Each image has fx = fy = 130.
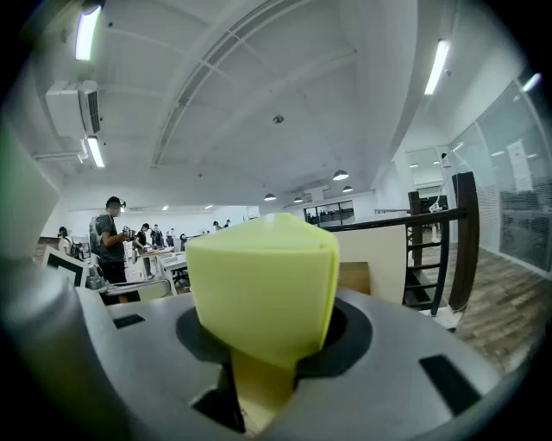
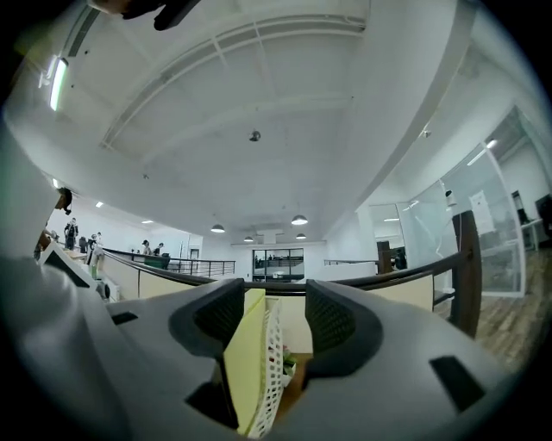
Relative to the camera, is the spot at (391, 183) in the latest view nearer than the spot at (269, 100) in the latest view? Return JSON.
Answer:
{"value": false}
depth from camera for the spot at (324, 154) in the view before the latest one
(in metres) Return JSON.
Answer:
{"value_m": 4.36}
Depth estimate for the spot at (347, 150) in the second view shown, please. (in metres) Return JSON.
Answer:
{"value_m": 2.30}
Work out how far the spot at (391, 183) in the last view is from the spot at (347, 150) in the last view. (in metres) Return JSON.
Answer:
{"value_m": 1.82}
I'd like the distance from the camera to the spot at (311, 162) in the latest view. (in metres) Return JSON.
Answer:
{"value_m": 3.16}
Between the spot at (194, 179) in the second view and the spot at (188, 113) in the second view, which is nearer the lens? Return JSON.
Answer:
{"value": "spot at (188, 113) in the second view"}
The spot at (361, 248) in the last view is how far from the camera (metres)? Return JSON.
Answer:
{"value_m": 2.79}
